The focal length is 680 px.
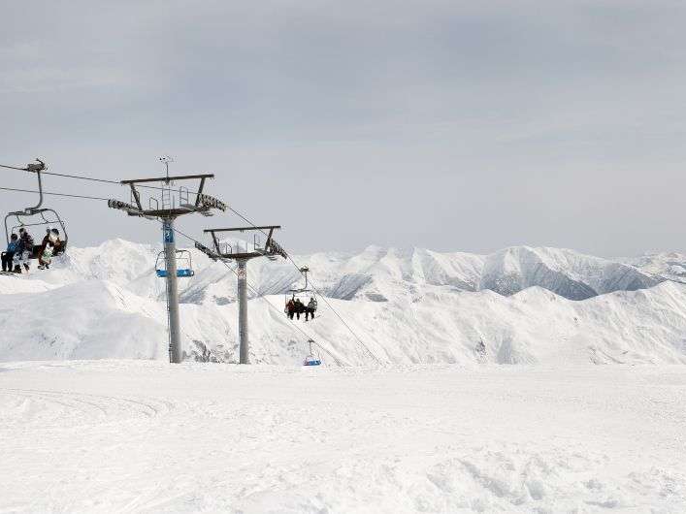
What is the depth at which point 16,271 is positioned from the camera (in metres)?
22.4

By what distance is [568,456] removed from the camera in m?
12.4

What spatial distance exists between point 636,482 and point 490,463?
232 centimetres

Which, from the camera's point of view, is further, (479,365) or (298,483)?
(479,365)

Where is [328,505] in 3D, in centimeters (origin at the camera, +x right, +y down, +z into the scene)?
(-22, 369, 1000)

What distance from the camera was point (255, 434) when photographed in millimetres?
15202

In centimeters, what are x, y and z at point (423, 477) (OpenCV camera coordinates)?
(135, 370, 1135)

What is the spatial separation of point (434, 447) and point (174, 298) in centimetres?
2364

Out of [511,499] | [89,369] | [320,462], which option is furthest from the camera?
[89,369]

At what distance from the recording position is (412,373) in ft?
97.6

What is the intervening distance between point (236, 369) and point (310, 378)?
471 cm

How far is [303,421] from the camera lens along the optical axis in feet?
55.8

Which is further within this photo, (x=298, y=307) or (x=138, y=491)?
(x=298, y=307)

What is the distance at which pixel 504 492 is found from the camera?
10.8m

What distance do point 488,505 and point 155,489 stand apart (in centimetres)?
529

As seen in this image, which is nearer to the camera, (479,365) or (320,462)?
(320,462)

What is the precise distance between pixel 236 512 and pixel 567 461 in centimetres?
591

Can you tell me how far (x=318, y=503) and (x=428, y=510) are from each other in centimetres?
166

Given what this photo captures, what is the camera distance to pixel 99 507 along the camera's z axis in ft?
32.8

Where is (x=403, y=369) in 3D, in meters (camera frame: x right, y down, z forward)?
(2.79, 5.21, 31.46)

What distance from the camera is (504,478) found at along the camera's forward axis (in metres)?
11.1

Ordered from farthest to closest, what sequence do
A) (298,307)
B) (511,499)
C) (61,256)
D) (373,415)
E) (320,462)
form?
(298,307)
(61,256)
(373,415)
(320,462)
(511,499)

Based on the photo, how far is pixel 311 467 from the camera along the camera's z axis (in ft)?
39.2
